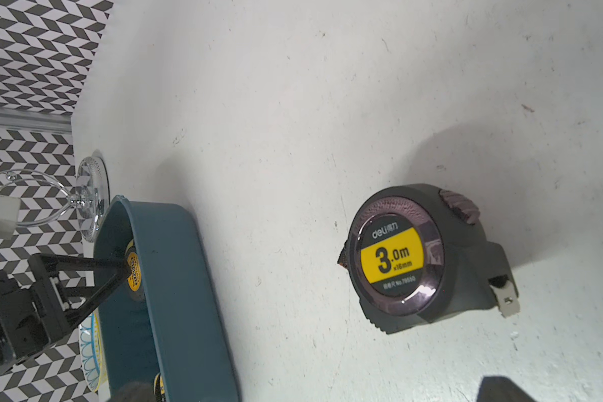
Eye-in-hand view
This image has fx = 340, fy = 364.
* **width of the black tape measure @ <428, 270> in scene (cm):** 6
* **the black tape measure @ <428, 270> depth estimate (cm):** 13
